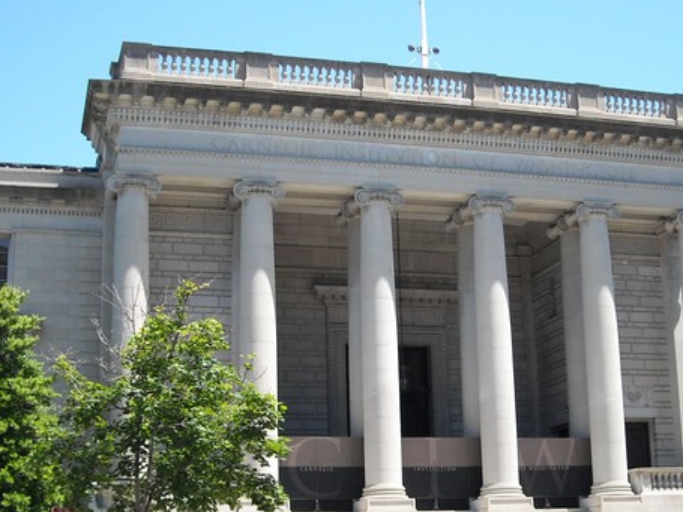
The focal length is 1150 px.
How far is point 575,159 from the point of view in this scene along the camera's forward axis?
37.7 m

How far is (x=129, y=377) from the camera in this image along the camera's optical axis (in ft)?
64.3

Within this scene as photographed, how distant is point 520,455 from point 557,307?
7.16 meters

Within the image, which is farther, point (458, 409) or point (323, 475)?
point (458, 409)

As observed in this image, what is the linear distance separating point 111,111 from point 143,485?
17.9 m

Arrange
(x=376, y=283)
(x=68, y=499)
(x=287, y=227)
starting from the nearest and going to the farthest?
(x=68, y=499) → (x=376, y=283) → (x=287, y=227)

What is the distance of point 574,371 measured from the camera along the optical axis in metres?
38.2

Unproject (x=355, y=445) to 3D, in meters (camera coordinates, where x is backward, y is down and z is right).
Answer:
(-35.31, 5.85, 0.42)

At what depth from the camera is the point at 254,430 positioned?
62.4ft

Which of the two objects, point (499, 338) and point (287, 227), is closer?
point (499, 338)

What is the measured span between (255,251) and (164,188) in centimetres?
374

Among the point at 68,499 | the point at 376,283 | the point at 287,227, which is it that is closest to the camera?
the point at 68,499

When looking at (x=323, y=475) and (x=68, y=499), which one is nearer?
(x=68, y=499)

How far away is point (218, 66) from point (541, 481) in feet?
54.3

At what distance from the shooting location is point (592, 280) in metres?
36.7

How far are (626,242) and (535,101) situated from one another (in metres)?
6.98

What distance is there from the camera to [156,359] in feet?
62.0

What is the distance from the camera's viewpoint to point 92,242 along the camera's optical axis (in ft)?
124

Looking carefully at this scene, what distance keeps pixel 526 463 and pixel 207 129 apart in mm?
14513

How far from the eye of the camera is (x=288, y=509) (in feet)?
105

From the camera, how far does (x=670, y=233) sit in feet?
128

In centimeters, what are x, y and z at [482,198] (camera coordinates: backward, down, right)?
(-3615, -179, 443)

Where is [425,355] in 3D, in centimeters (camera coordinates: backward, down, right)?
(-4258, 368, 313)
